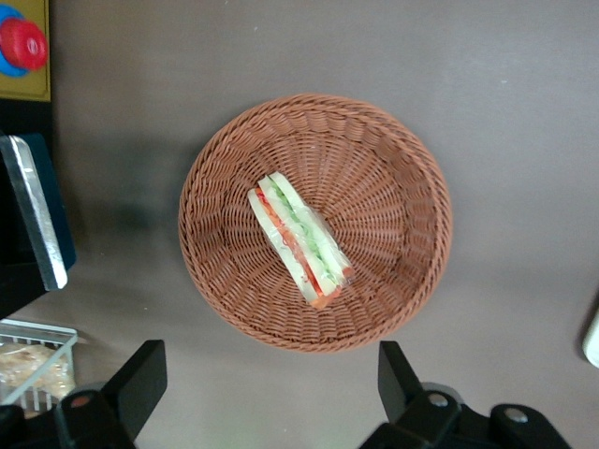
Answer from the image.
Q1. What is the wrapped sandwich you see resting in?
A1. The wrapped sandwich is in a brown wicker basket.

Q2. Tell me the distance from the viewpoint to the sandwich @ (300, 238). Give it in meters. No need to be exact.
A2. 0.35

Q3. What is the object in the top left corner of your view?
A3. It looks like a red push button with a blue base on a yellow panel.

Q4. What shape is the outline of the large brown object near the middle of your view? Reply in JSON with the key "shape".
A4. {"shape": "round"}

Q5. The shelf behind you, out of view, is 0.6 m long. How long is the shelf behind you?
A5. The shelf is 0.6 m long.

